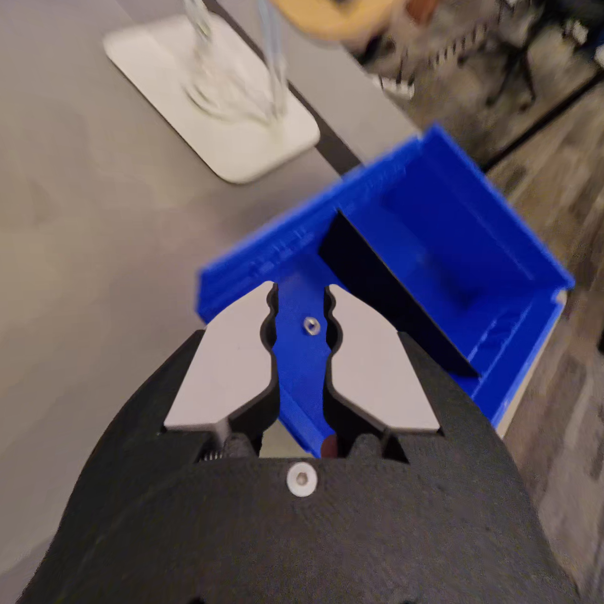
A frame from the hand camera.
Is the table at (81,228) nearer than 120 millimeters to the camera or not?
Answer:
no
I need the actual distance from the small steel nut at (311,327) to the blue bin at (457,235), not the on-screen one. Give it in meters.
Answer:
0.209 meters
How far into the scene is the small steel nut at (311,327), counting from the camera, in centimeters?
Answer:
27.3 centimeters
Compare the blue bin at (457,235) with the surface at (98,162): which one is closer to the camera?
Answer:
the surface at (98,162)
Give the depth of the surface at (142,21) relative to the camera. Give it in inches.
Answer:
12.5 inches
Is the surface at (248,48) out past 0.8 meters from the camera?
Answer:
no
